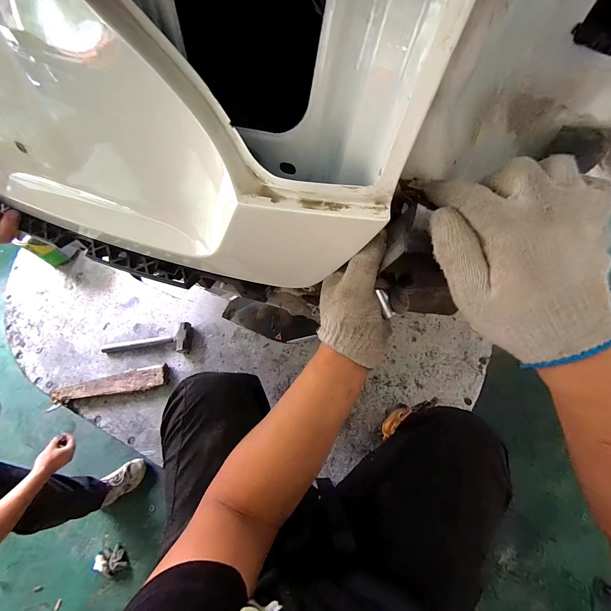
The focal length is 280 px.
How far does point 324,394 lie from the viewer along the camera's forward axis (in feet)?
0.961

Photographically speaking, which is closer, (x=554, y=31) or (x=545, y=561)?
(x=554, y=31)

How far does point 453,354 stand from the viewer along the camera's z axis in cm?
93.6

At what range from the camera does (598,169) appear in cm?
23.8

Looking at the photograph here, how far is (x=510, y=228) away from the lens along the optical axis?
0.183 meters

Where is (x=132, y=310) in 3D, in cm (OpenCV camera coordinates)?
(-67.4, 2.0, 110.4)

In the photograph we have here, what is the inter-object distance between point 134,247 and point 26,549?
1.717m

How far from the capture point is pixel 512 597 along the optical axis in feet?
3.306

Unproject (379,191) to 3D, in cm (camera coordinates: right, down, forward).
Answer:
(5.6, -8.7, 21.7)

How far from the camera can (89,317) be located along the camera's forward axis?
1103 millimetres

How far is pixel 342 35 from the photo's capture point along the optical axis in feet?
0.632

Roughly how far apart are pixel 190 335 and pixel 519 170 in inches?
39.84

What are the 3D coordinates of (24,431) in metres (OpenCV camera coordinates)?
(-1.446, 0.649, 1.462)

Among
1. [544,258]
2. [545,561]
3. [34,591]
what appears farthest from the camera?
[34,591]

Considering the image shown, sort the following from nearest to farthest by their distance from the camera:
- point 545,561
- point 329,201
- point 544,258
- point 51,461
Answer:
point 544,258 → point 329,201 → point 51,461 → point 545,561

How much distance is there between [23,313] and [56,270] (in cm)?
20.5

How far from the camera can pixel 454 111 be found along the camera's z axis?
22.4 cm

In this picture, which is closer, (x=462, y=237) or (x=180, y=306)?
(x=462, y=237)

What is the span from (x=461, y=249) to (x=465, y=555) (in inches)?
19.58

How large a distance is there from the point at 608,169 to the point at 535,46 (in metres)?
0.121

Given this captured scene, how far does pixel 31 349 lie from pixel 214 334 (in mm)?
716

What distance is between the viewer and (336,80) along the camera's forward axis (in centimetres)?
21.4
